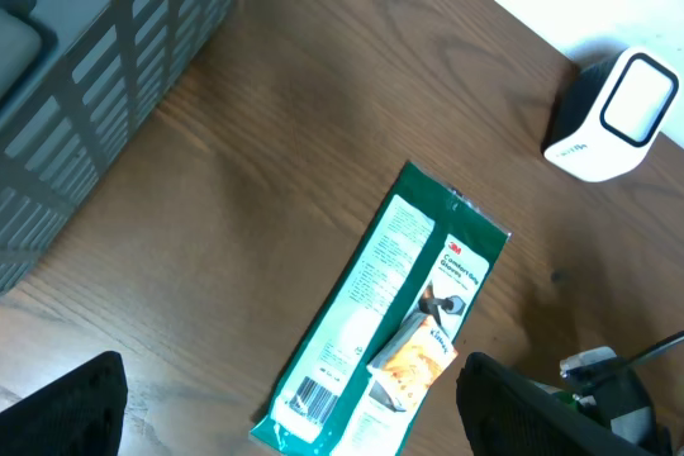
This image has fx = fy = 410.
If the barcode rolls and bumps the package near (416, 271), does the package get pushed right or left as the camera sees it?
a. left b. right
b. right

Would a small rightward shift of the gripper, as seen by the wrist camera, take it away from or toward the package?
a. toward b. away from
a. toward

